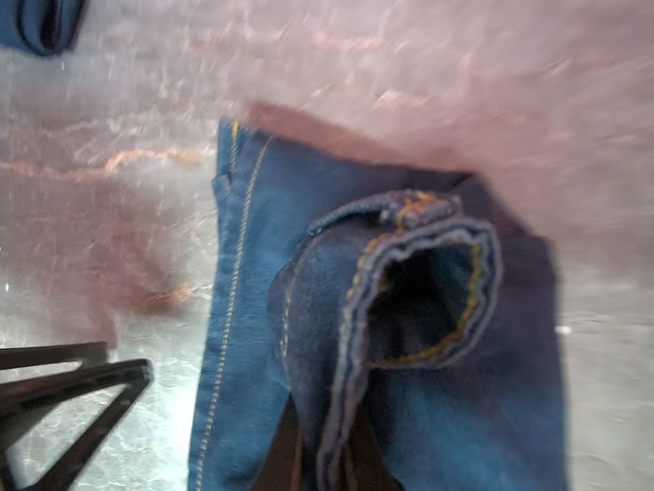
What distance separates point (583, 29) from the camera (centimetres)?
20.5 centimetres or so.
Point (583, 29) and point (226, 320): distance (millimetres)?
Around 320 millimetres, point to point.
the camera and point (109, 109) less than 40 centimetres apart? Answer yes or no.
Yes
